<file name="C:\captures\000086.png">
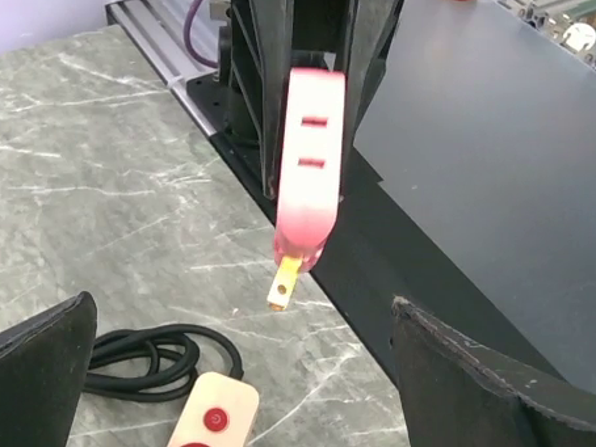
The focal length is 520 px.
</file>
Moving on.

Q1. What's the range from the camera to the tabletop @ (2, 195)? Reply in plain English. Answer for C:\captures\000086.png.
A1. The camera is 0.450 meters from the tabletop @ (2, 195).

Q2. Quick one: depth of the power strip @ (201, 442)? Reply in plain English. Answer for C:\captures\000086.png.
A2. 0.317 meters or so.

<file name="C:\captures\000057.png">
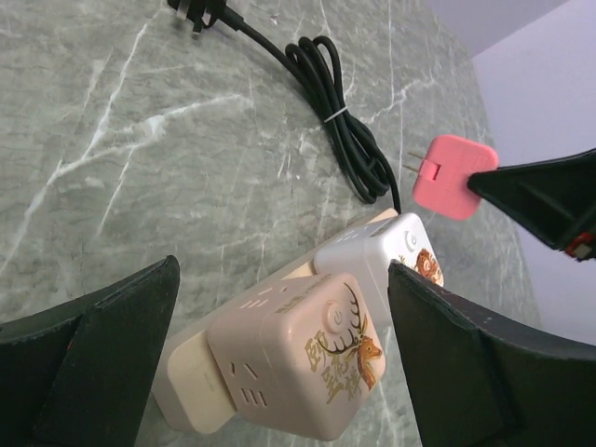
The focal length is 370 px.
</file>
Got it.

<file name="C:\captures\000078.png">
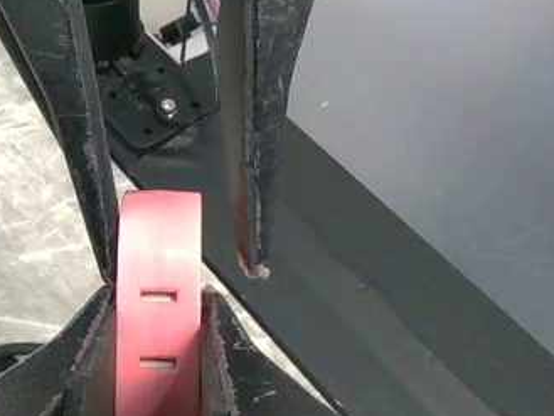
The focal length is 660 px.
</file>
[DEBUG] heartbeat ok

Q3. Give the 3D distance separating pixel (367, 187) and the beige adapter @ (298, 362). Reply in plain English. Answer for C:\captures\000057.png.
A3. It's about 0.243 meters.

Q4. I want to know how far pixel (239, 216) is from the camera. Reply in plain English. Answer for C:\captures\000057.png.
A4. 0.254 meters from the camera.

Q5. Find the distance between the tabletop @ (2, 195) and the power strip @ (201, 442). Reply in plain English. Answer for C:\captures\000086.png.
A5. That's roughly 0.298 meters.

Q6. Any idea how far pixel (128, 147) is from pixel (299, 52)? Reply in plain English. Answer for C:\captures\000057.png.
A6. About 0.177 meters apart.

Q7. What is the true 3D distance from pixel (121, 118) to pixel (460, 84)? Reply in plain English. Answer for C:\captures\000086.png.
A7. Just about 0.398 meters.

